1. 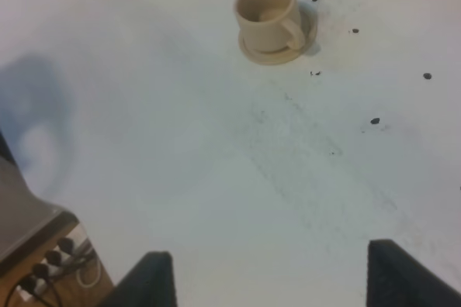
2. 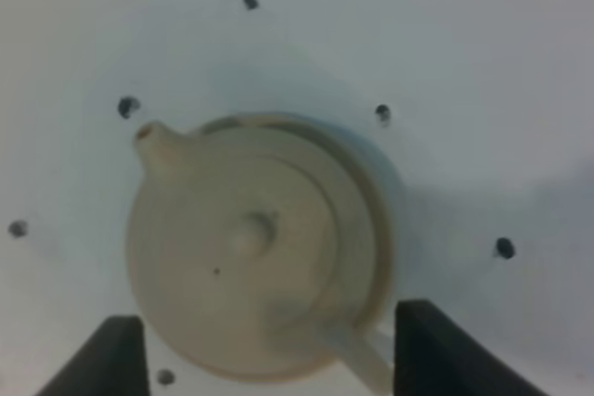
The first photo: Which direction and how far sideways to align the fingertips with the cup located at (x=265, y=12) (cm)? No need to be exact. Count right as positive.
+2
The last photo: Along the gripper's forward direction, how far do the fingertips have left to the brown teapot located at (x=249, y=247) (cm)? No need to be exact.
8
